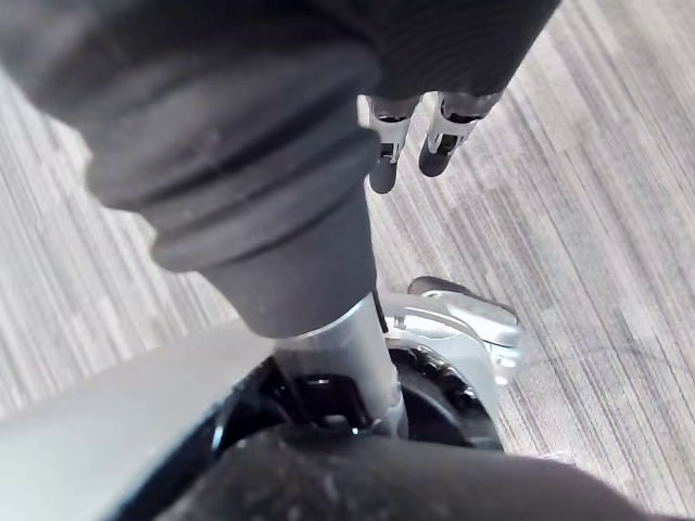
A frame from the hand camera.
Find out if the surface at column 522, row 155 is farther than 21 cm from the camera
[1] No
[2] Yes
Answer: [2] Yes
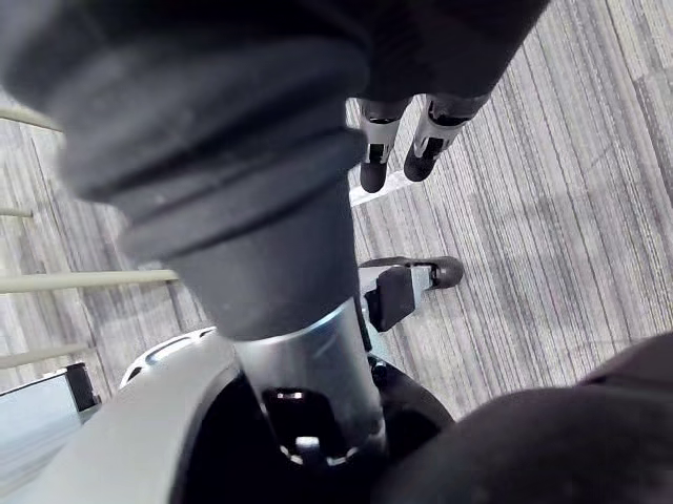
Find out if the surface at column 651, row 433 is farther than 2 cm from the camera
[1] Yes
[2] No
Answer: [1] Yes
